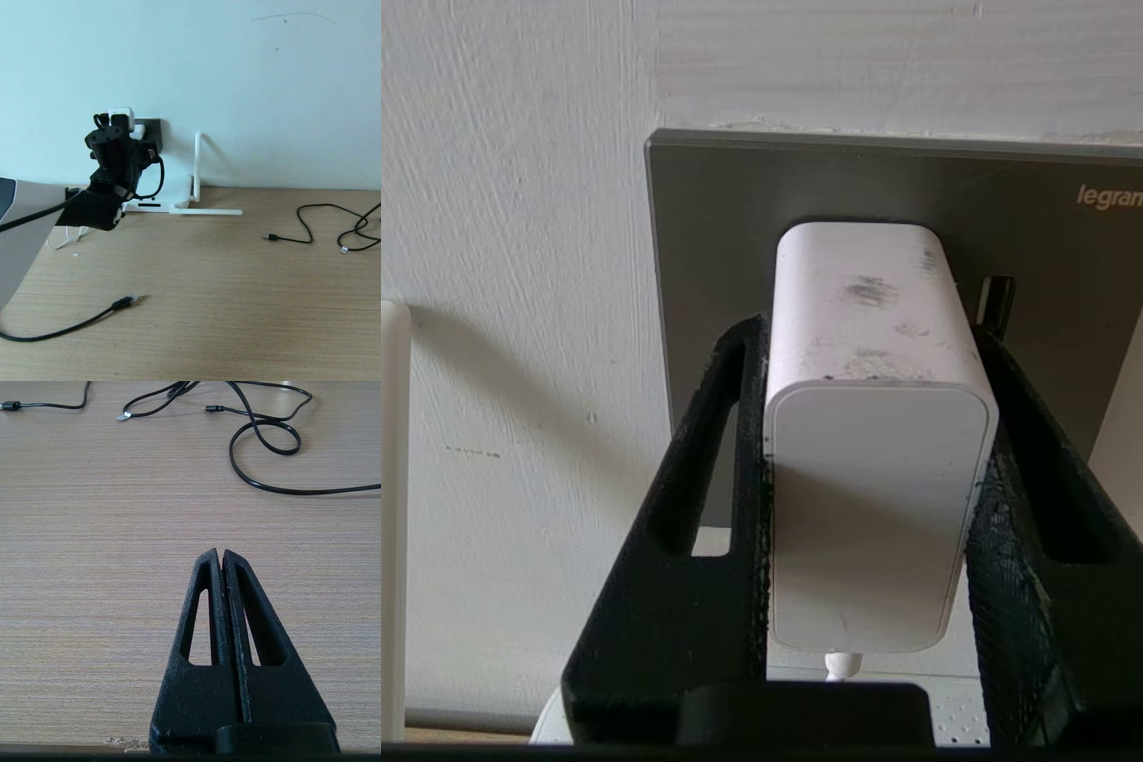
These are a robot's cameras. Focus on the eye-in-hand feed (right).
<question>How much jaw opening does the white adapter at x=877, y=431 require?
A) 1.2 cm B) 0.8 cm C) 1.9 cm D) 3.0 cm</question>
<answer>D</answer>
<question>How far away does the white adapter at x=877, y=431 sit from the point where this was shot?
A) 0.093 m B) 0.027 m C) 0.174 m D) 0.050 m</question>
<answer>A</answer>
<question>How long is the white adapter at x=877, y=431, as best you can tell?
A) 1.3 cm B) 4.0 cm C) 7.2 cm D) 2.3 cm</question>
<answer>C</answer>
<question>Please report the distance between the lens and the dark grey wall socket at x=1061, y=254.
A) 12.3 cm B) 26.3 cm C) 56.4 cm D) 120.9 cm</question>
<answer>A</answer>
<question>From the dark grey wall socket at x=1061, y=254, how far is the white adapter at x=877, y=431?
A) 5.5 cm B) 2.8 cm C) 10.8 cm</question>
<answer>A</answer>
